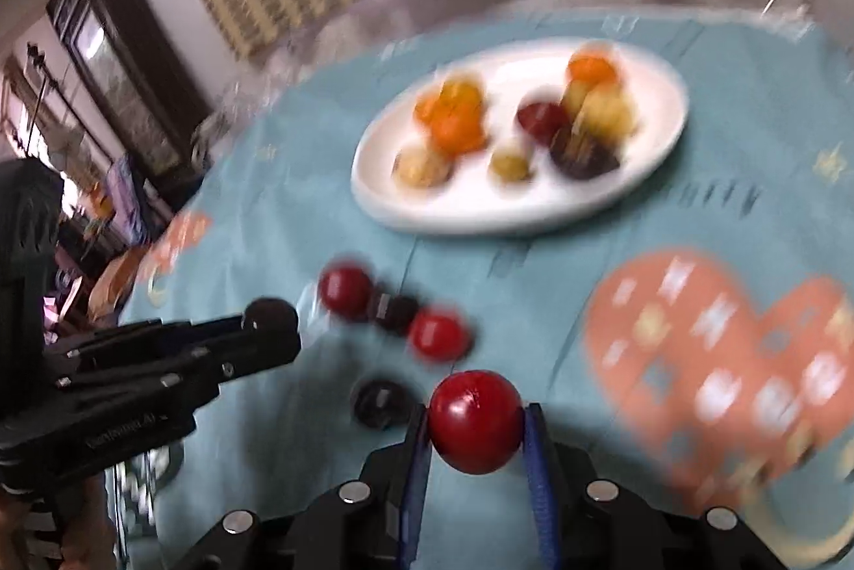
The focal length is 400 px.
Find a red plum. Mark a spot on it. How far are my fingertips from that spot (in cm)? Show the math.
Where the fingertips would meet: at (483, 425), depth: about 12.9 cm
Red plum: at (476, 421), depth: about 10.9 cm
Ahead = object depth - fingertip depth = 10.9 - 12.9 = -2.0 cm
Right of the fingertips: about -0.2 cm
Down from the fingertips: about -0.7 cm
Total distance = sqrt(ahead^2 + right^2 + down^2) = sqrt((-2.0)^2 + (-0.2)^2 + (-0.7)^2) = 2.1 cm
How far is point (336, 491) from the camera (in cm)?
7.7
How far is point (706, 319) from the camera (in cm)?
16.8
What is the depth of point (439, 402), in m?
0.12
